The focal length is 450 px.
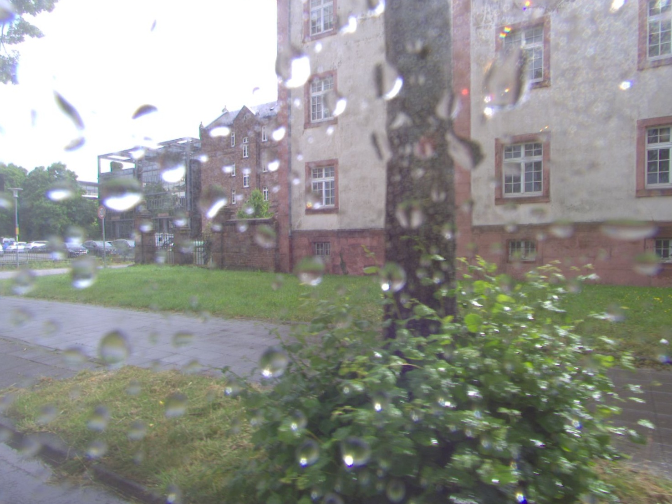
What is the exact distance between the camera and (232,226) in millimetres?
20250

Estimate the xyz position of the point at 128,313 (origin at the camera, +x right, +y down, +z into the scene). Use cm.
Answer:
(-413, 117, 899)

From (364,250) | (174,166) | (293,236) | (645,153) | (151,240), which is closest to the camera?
(645,153)

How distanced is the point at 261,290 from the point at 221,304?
189cm

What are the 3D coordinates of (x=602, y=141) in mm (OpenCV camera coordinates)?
(7522, -2996, 12472)

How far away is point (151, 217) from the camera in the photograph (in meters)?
24.4

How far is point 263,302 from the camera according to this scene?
8946 mm

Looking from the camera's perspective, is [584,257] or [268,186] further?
[268,186]

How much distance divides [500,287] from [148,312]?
8.07m

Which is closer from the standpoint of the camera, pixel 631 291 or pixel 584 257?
pixel 631 291

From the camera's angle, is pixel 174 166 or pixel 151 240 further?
pixel 174 166

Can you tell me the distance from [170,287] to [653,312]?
424 inches

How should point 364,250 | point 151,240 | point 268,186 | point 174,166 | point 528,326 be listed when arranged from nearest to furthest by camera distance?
1. point 528,326
2. point 364,250
3. point 151,240
4. point 268,186
5. point 174,166

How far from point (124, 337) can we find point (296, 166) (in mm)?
12570

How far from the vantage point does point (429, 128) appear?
2.41 m

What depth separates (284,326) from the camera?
7.25m

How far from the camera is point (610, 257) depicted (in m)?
12.4

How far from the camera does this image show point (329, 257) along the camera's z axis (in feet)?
58.3

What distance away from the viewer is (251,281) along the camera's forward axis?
43.0 ft

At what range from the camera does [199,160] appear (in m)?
70.7

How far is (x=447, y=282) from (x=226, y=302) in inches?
291

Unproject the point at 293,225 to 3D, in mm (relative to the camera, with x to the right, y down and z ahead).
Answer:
(-1730, -1060, 18541)

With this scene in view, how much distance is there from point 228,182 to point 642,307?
202ft
